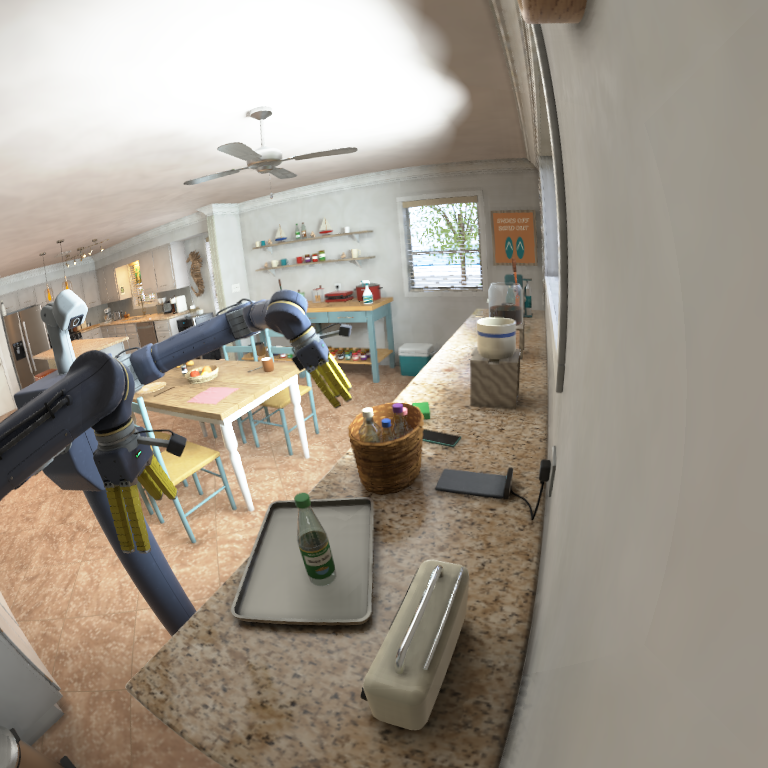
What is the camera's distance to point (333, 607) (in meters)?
0.661

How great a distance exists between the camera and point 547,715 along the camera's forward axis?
206 mm

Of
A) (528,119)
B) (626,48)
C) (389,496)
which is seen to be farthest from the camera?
(528,119)

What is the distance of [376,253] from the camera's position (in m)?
4.534

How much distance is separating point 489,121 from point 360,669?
3022mm

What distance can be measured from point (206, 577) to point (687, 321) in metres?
2.283

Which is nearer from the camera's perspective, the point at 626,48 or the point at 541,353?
the point at 626,48

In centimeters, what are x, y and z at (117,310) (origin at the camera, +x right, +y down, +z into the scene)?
(-599.8, -165.4, 713.1)

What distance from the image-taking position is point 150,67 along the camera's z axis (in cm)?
93.9

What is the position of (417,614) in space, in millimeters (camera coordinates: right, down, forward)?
(44, 303, 443)

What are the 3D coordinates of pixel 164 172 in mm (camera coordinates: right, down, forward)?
(-1787, -1722, 2454)

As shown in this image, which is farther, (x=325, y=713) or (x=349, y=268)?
(x=349, y=268)

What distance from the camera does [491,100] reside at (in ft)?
5.979

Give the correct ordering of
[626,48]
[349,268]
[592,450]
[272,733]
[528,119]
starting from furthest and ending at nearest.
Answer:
1. [349,268]
2. [528,119]
3. [272,733]
4. [592,450]
5. [626,48]

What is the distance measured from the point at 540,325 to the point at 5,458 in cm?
290.9

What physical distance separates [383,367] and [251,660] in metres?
4.479

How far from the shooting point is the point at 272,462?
2945 mm

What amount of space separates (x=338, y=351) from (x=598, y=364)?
431.8cm

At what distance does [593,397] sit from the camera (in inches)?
12.71

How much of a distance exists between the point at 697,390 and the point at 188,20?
1530mm

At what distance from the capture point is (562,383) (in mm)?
713

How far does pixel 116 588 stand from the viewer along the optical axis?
1.629 metres

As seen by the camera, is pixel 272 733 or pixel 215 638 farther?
pixel 215 638
